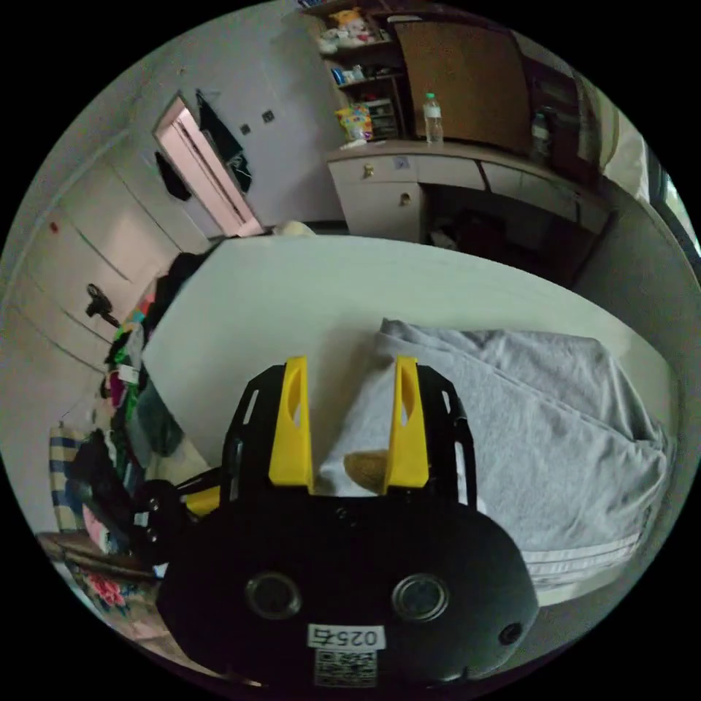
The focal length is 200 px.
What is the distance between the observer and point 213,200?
73.48 inches

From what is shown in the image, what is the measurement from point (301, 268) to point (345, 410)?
26.4cm

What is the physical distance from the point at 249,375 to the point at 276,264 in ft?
0.77

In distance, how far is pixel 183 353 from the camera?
339 millimetres

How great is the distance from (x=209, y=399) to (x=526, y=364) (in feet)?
1.39

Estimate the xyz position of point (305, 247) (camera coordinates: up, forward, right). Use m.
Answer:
(0.218, 0.365, -0.093)

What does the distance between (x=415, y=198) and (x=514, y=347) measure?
3.293ft

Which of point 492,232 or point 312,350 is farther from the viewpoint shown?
point 492,232

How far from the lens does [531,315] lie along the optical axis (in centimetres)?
19.7

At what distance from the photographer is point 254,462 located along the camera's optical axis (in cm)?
6.3

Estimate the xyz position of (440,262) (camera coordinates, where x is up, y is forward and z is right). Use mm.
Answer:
(140, 264, 128)

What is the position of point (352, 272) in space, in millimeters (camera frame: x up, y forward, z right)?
(134, 300, 0)

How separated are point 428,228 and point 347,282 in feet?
4.04

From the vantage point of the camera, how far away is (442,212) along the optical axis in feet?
4.03

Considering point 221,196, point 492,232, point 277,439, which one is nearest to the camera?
point 277,439

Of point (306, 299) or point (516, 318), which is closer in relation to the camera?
point (516, 318)

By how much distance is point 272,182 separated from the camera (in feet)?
4.73

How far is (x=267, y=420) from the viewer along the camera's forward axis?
0.08 meters

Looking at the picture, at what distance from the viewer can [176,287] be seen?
69.1 centimetres

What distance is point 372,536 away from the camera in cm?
3.9

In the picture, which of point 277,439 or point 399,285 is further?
point 399,285

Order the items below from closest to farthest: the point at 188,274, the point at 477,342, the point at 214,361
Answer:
1. the point at 477,342
2. the point at 214,361
3. the point at 188,274

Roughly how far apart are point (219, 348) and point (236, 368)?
7.1 cm
